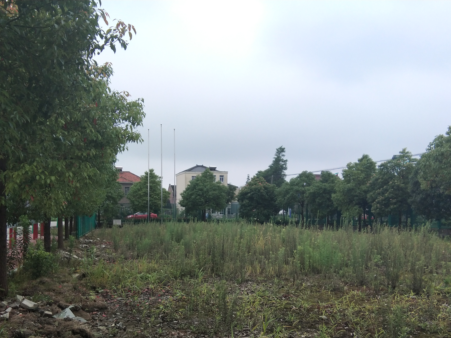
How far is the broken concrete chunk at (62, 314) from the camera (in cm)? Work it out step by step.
Edge pixels: (54, 318), (70, 309)
True size ≈ 23.1 cm
Size in pixels = √((70 − 54)² + (318 − 309)²) = 18 px
Focal length ≈ 550 px
Distance from the camera = focal length × true size / size in pixels = 550 × 23.1 / 18 = 705.8 cm
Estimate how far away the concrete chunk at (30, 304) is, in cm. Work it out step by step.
Edge pixels: (21, 302), (38, 308)
True size ≈ 25.6 cm
Size in pixels = √((38 − 21)² + (308 − 302)²) = 18 px
Distance from the camera = focal length × true size / size in pixels = 550 × 25.6 / 18 = 782.2 cm
